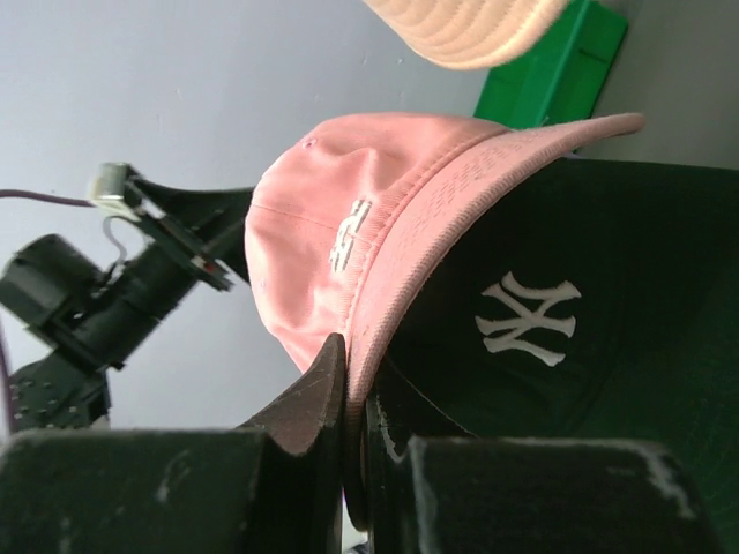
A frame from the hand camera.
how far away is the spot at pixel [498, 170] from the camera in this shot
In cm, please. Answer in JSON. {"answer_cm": 10}
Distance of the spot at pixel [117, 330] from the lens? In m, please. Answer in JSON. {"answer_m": 0.39}
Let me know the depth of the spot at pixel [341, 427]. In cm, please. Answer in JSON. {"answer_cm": 8}
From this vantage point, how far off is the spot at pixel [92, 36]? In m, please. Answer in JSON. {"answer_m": 0.65}
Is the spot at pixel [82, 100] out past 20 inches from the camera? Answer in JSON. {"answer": true}
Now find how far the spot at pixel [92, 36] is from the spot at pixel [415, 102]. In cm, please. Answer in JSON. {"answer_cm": 49}
